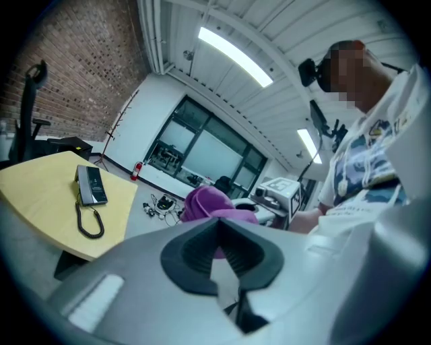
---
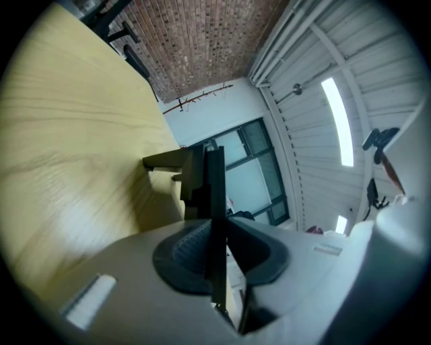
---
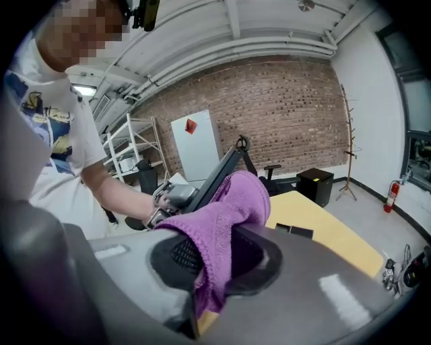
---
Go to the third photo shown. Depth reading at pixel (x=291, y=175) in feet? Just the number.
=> 5.2
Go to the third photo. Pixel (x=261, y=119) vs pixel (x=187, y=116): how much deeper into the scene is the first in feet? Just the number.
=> 1.2
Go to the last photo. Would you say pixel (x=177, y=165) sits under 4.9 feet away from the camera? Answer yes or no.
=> no
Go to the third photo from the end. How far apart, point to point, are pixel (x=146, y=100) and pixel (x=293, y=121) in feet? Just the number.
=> 11.1
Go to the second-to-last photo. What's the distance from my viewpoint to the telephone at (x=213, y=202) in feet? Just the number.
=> 0.3
